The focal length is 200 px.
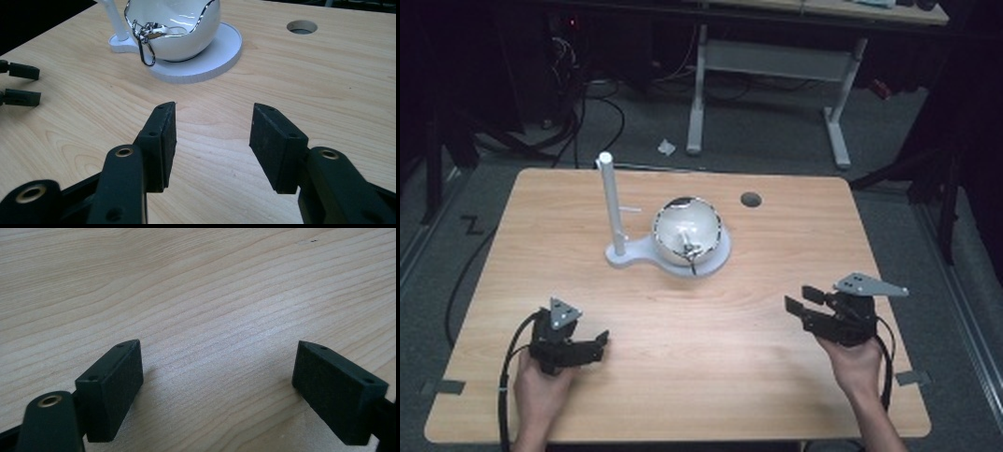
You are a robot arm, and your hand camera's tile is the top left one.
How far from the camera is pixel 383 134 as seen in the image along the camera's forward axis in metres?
0.21

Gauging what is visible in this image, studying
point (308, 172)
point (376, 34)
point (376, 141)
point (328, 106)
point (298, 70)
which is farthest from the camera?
point (376, 34)

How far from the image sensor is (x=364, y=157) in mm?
195

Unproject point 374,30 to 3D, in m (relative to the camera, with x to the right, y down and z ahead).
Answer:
(0.278, -0.129, 0.319)

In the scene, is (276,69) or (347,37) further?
(347,37)

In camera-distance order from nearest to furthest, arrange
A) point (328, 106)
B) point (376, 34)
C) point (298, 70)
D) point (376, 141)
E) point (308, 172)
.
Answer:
point (308, 172)
point (376, 141)
point (328, 106)
point (298, 70)
point (376, 34)

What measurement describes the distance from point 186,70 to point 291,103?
14.9cm

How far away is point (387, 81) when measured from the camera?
0.25 metres

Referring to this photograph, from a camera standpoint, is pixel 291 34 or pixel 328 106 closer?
pixel 328 106

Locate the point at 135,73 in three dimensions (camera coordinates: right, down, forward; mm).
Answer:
(-102, -64, 336)

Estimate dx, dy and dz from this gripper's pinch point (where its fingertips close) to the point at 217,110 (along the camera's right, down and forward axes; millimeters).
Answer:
(16, -8, 146)

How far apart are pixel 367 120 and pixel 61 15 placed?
837 mm

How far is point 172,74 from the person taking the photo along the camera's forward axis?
0.974ft

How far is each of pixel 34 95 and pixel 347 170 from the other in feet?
1.25

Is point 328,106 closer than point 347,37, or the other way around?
point 328,106

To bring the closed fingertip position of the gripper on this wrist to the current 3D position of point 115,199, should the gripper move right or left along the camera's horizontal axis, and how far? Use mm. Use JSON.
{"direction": "left", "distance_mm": 29}

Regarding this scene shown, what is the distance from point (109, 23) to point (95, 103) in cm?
27.1

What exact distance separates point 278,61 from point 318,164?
26.9 centimetres

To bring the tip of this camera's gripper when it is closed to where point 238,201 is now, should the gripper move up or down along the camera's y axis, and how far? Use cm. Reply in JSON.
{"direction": "down", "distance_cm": 7.6}

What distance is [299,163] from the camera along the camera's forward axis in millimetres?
74

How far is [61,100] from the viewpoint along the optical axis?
1.053 ft

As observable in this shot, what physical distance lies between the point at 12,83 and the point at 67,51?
113mm

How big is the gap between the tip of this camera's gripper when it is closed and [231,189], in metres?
0.11

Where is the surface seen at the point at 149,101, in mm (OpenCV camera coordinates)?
(-69, -15, 288)

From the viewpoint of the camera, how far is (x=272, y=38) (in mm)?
343

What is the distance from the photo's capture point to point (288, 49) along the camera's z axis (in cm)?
31.7

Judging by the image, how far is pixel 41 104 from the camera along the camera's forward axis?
0.32 metres
